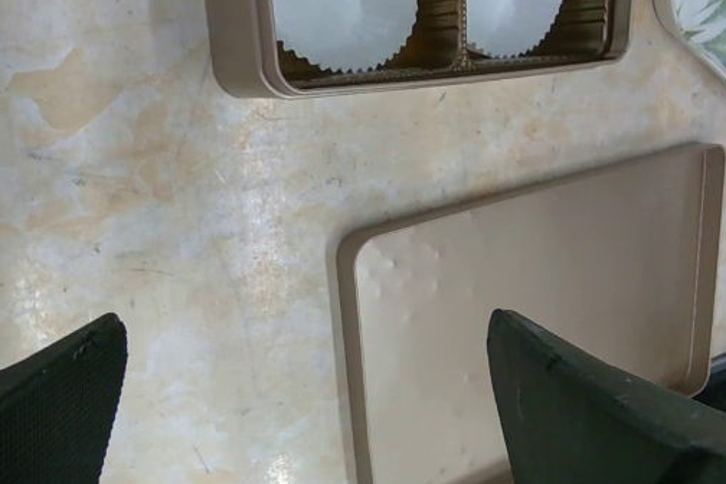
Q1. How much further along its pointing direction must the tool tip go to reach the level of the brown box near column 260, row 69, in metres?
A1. 0.121 metres

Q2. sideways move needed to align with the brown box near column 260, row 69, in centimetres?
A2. left by 1.8 centimetres

